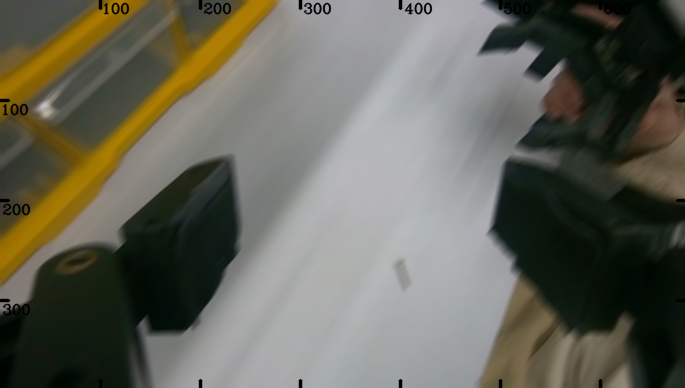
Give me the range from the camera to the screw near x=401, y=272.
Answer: Approx. 32.0 cm.
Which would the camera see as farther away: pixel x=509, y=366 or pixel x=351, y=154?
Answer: Pixel x=509, y=366.
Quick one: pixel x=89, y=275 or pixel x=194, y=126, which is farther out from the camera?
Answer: Pixel x=194, y=126.
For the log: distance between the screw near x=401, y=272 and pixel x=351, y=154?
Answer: Approx. 12.2 cm.
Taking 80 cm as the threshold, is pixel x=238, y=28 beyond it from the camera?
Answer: No.
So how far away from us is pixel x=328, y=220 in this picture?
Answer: Approx. 32.2 cm.
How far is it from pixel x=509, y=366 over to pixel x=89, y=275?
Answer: Approx. 47.0 cm.
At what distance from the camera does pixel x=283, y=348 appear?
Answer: Approx. 28.2 cm.
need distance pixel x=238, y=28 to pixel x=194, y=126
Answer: Approx. 10.5 cm.
